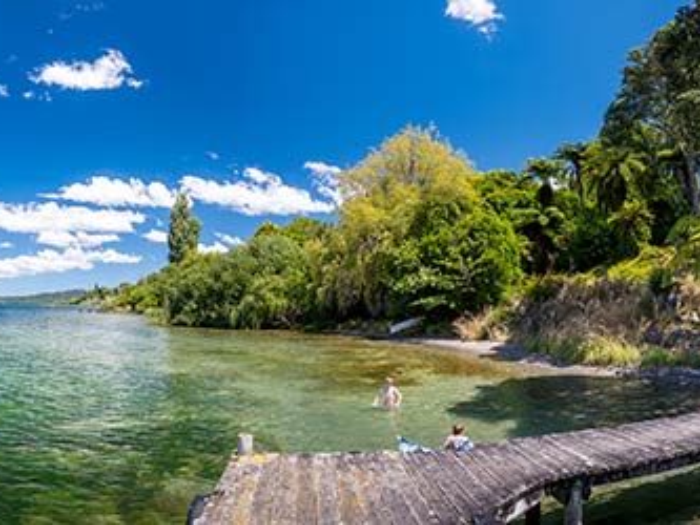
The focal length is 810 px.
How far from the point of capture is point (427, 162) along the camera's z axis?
163ft

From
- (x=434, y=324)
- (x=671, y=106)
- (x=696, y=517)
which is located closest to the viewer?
(x=696, y=517)

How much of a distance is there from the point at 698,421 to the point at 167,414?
41.2 ft

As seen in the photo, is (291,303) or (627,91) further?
(291,303)

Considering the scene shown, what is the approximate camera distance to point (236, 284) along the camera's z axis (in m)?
62.9

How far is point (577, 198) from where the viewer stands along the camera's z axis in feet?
159

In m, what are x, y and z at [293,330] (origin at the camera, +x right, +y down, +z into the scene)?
(-3.56, 4.57, 54.53)

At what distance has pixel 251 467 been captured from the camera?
36.1 feet

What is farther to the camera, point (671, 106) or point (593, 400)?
point (671, 106)

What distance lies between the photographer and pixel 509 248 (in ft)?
144

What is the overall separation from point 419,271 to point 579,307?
39.1 ft

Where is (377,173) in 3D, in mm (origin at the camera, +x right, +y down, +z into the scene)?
(1971, -5745, 51779)

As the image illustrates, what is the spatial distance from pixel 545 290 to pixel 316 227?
30.5 metres

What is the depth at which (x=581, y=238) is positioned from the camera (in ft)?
154

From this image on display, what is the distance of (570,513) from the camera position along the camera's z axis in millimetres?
10688

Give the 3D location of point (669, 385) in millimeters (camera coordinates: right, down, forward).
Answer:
(9272, 3541, 22485)

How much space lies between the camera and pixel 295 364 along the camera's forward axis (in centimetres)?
3171

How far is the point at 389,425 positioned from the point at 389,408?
2.00 m

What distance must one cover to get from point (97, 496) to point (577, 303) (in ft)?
84.4

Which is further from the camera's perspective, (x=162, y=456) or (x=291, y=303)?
(x=291, y=303)

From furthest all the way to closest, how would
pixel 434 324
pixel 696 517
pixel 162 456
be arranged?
pixel 434 324, pixel 162 456, pixel 696 517

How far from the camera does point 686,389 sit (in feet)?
70.7

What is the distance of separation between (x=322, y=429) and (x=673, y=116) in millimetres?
28360
